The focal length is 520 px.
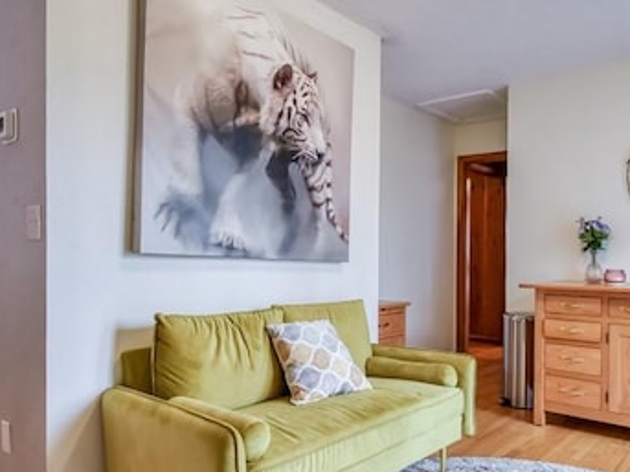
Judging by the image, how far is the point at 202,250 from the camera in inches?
91.7

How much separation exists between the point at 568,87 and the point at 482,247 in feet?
8.69

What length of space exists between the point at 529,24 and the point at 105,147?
240 centimetres

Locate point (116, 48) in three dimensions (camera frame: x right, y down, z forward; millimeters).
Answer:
(-735, -707, 2143)

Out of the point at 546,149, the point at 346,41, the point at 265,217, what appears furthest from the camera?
the point at 546,149

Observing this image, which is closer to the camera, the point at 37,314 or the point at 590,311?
the point at 37,314

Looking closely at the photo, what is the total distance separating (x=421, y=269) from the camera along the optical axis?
4.86 meters

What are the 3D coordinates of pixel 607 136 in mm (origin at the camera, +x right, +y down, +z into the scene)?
(2047, -690, 3462)

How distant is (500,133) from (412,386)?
3.37 meters

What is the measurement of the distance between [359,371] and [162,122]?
1.36 m

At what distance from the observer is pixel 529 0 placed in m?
2.72

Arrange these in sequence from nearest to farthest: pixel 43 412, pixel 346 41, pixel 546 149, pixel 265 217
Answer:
pixel 43 412 → pixel 265 217 → pixel 346 41 → pixel 546 149

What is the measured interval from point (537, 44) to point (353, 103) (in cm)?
128

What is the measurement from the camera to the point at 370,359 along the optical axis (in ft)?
8.82

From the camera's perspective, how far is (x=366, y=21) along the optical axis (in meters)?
3.11

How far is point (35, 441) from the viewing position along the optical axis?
1.99m

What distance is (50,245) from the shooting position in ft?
6.39

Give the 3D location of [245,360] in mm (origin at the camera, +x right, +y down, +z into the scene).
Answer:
(-273, 519, 2186)

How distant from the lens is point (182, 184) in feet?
7.41

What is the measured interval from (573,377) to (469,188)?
9.87 ft

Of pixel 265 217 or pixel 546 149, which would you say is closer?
pixel 265 217

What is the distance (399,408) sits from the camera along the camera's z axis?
2.05m

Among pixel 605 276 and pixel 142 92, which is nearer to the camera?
pixel 142 92
